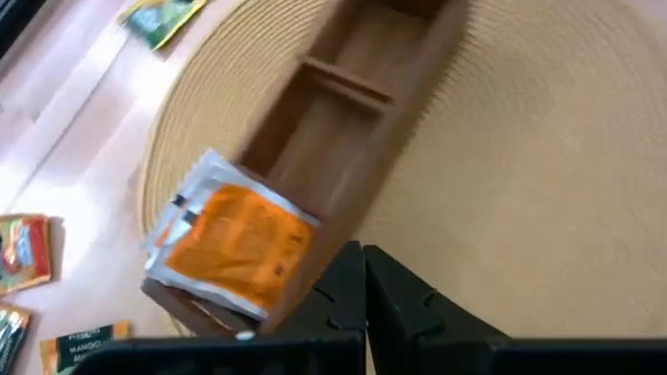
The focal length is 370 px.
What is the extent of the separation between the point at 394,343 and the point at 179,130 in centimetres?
27.6

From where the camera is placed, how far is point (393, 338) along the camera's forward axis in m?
0.072

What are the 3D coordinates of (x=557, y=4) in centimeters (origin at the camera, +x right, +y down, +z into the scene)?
(14.9, -12.2, 24.8)

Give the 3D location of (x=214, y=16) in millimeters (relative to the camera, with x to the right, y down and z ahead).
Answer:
(-103, -148, 323)

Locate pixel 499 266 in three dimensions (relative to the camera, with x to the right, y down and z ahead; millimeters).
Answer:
(98, 47, 218)

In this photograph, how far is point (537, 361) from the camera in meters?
0.036

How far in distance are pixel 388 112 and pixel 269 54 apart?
13.1 centimetres

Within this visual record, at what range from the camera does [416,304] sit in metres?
0.069

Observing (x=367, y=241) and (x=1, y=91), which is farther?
(x=1, y=91)

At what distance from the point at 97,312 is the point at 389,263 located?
0.921 feet

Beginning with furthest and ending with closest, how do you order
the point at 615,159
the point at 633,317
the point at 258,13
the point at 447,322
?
the point at 258,13 → the point at 615,159 → the point at 633,317 → the point at 447,322

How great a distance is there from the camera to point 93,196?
307 mm

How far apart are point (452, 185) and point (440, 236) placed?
0.112ft

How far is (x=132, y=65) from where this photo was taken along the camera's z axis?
33.3 centimetres

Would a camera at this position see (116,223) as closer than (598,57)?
No

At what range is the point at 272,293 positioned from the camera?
0.198 meters

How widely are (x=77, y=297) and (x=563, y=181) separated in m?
0.355

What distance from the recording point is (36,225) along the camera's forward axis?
305 millimetres

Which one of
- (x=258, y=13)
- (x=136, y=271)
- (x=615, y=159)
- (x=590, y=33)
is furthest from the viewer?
(x=258, y=13)

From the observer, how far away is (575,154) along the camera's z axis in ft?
0.731

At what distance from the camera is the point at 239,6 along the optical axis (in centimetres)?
31.4

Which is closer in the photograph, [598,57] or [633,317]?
[633,317]

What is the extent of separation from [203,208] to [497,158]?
17.8cm
